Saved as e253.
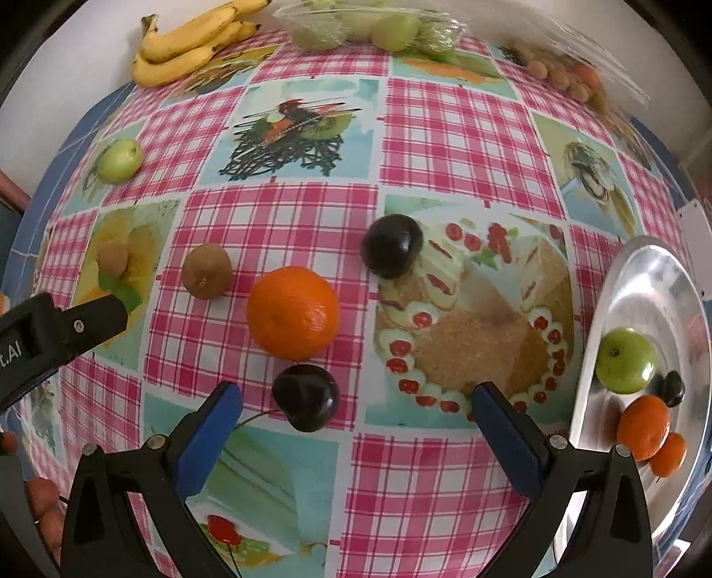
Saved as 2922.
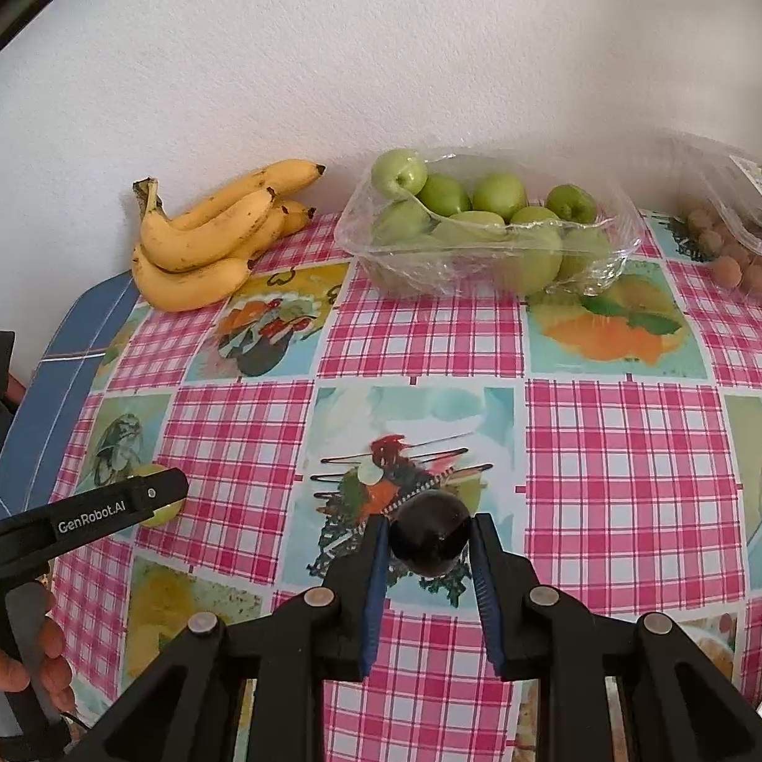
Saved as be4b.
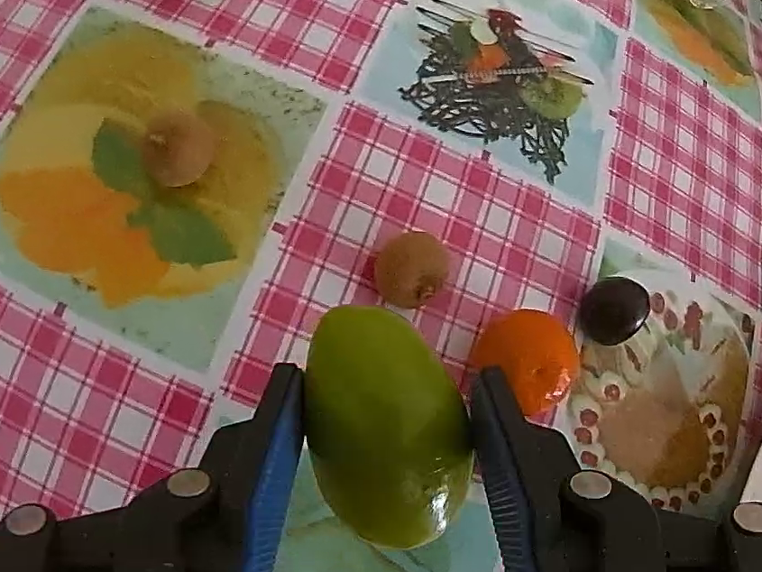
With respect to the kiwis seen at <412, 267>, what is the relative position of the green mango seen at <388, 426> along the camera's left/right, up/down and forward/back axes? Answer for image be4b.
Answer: Left by 0.009 m / down by 0.026 m / back by 0.076 m
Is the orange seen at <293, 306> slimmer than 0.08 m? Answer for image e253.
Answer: Yes
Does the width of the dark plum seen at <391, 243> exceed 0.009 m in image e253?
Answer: Yes
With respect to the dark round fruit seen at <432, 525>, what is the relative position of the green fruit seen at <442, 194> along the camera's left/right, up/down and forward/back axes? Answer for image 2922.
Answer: Right by 0.011 m / up by 0.203 m / forward by 0.139 m
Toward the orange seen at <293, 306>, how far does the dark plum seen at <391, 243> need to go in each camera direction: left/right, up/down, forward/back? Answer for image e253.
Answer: Left by 0.036 m / down by 0.024 m / back by 0.011 m
